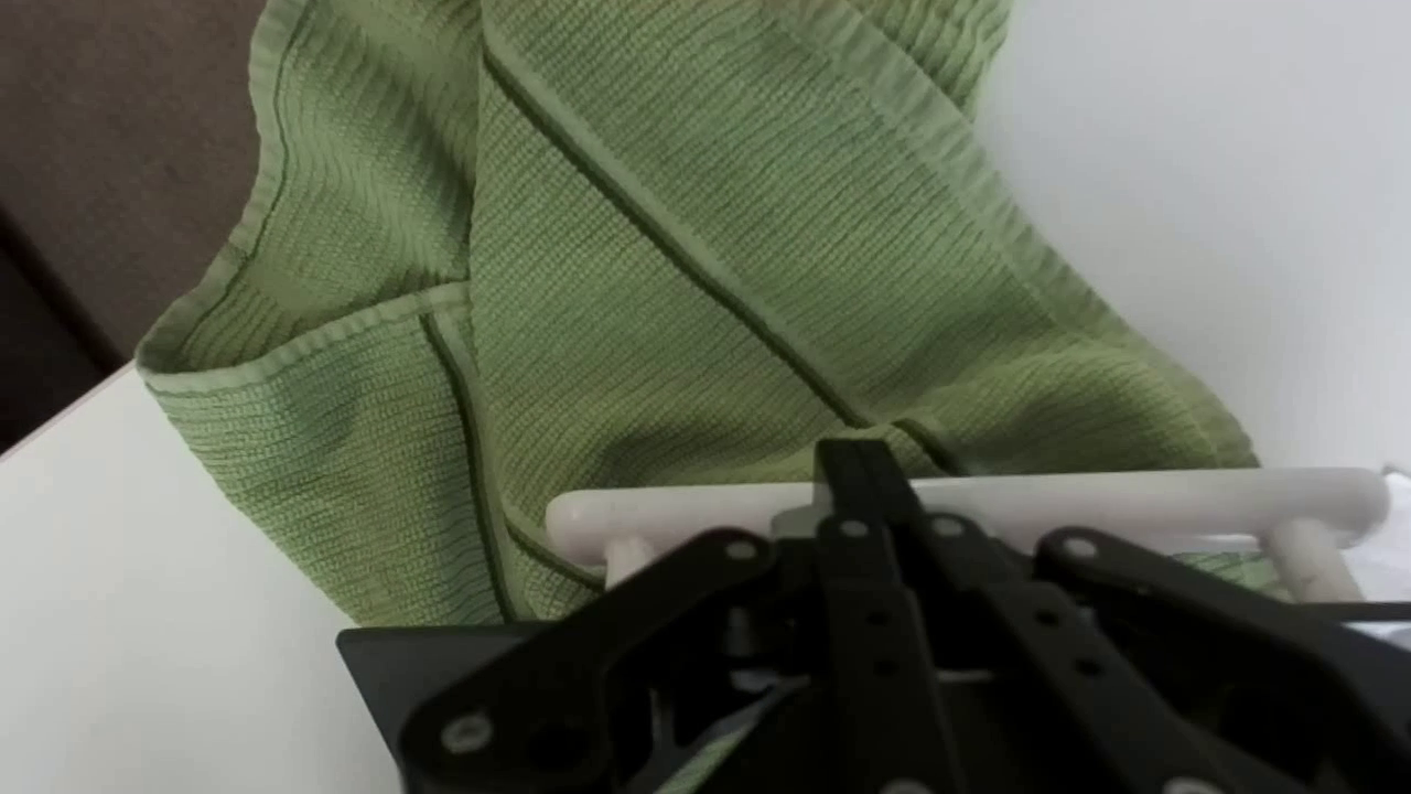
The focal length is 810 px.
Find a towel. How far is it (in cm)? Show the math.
Position in the image: (684, 287)
Edge pixels: (167, 312), (1113, 312)
Size in pixels = 1113 - 167 = 946 px
Real size ≈ 26.2 cm
Distance = focal length · real size / size in pixels = 810 · 26.2 / 946 = 22.4 cm
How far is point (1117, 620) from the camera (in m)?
0.11
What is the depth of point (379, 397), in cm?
22.9
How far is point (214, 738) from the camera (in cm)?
29.1
